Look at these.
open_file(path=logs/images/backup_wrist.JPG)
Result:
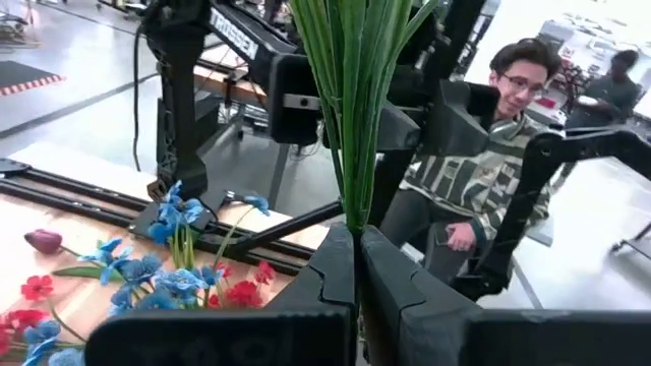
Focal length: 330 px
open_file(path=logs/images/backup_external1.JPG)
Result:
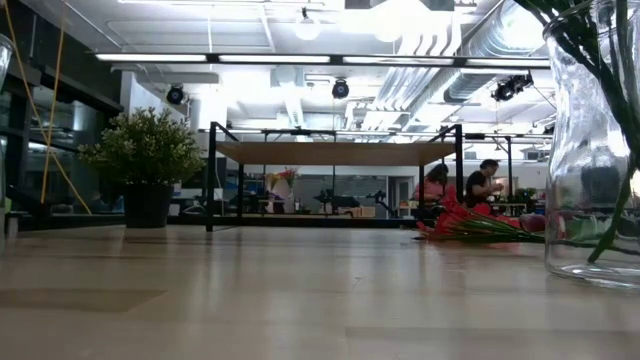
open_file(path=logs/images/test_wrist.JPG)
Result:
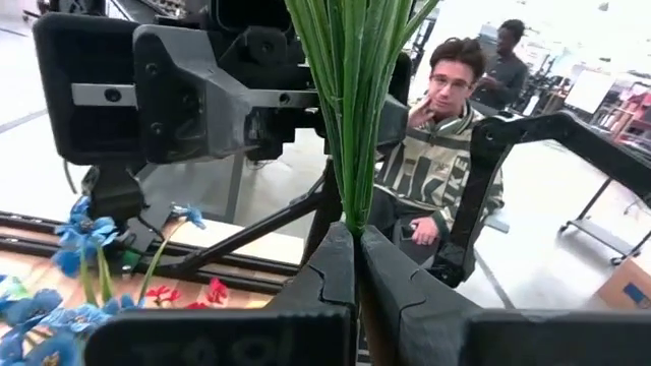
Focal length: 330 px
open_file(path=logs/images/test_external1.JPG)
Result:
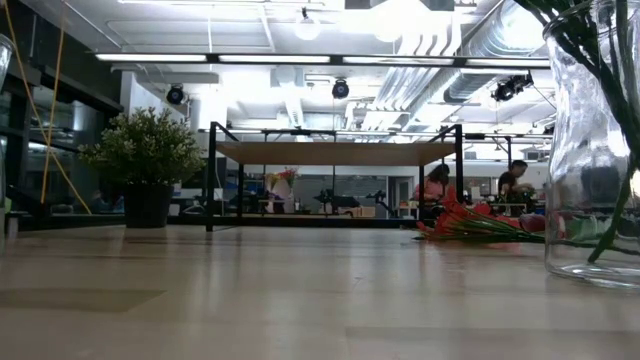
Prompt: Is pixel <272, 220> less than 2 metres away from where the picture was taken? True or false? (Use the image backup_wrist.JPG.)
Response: True.

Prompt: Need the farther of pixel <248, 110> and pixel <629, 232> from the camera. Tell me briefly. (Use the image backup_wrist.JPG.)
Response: Between pixel <248, 110> and pixel <629, 232>, the one lying at greater depth is pixel <629, 232>.

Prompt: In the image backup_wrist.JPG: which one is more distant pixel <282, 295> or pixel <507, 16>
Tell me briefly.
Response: Comparing pixel <282, 295> with pixel <507, 16>, the object at greater depth is pixel <507, 16>.

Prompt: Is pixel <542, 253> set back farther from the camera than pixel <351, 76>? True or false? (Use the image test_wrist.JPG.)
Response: True.

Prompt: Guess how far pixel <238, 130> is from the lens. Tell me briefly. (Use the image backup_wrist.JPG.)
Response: Seen from the camera, pixel <238, 130> lies at a depth of 2.64 metres.

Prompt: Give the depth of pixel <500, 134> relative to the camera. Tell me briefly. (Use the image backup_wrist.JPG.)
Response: Along the camera's viewing axis, pixel <500, 134> is 1.01 metres out.

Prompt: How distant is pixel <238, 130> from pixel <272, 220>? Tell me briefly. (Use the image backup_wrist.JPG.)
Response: The distance of pixel <272, 220> from pixel <238, 130> is about 2.01 metres.

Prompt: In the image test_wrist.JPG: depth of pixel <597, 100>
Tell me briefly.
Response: Relative to the camera, pixel <597, 100> sits at a depth of 3.90 metres.

